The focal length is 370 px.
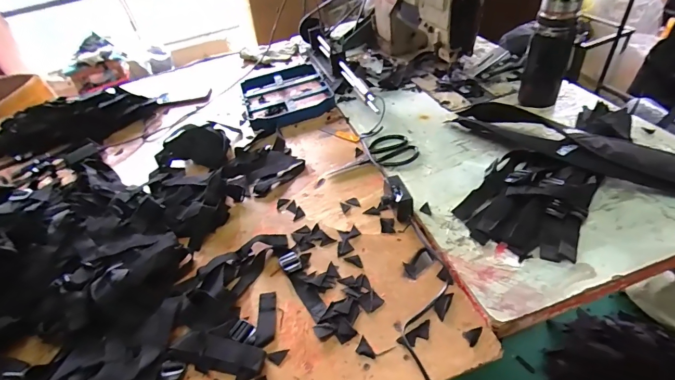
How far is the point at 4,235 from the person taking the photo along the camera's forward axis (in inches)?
26.26

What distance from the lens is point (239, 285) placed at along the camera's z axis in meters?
0.57

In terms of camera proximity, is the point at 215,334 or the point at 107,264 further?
the point at 107,264

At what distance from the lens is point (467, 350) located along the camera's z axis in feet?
1.49

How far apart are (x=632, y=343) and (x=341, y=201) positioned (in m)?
0.79

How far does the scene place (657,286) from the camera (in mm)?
1069

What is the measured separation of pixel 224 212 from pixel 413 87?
560 mm

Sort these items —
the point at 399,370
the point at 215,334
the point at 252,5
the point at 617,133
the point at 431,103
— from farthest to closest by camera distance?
the point at 252,5 > the point at 431,103 > the point at 617,133 > the point at 215,334 > the point at 399,370

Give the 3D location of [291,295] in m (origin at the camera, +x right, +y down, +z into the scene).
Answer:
(-0.068, 0.156, 0.544)

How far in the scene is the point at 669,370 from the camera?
78.9 centimetres

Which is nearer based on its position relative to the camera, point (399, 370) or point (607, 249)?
point (399, 370)

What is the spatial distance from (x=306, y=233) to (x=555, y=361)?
0.89 metres

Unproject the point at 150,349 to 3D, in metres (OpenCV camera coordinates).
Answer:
(-0.260, 0.221, 0.509)

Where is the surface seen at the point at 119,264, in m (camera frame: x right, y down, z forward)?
(-0.350, 0.119, 0.590)

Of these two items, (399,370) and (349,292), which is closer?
(399,370)

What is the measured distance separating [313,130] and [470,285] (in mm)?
499

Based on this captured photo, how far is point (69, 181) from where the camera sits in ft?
2.92

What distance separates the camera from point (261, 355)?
478 mm

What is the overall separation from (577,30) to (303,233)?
63.0cm

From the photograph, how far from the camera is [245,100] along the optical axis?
995 mm

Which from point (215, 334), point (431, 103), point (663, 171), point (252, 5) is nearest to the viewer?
point (215, 334)

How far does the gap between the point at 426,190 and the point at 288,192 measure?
26.3 centimetres

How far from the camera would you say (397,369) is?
450 millimetres
